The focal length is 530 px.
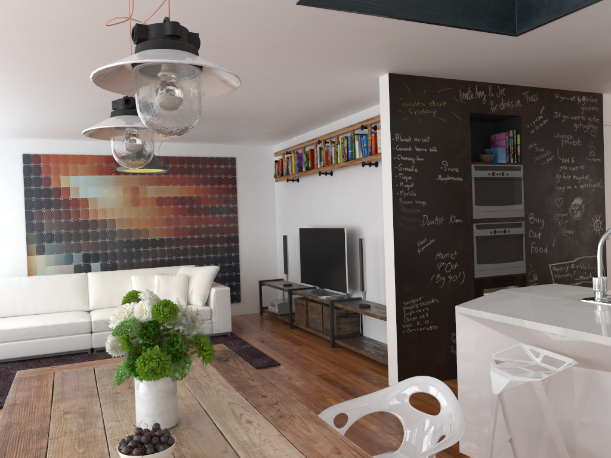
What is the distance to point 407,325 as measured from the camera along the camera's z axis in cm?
424

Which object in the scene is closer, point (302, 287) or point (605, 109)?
point (605, 109)

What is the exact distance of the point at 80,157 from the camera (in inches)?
272

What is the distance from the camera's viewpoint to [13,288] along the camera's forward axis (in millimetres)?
5915

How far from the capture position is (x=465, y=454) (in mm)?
2912

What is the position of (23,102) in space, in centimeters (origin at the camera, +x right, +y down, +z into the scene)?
(-251, -113, 471)

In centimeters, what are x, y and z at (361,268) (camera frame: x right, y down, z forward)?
(55, 38, 519)

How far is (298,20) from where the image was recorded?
299cm

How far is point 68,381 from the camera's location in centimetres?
221

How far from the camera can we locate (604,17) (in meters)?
3.11

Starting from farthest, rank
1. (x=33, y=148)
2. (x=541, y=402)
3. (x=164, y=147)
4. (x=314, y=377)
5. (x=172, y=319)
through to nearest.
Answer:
(x=164, y=147) → (x=33, y=148) → (x=314, y=377) → (x=541, y=402) → (x=172, y=319)

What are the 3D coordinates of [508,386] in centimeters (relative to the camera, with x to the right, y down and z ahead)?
(84, 66, 220)

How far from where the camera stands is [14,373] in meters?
4.98

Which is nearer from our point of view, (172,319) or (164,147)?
(172,319)

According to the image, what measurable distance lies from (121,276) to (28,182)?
1.73m

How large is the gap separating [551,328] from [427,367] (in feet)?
6.83

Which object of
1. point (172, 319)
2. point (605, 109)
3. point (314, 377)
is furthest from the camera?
point (605, 109)

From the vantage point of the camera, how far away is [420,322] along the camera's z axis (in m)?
4.28

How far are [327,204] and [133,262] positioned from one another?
9.25 ft

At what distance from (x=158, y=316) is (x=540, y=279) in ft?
13.6

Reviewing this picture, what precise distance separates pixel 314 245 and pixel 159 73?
16.9 feet

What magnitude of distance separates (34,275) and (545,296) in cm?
606

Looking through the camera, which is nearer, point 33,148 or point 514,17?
point 514,17
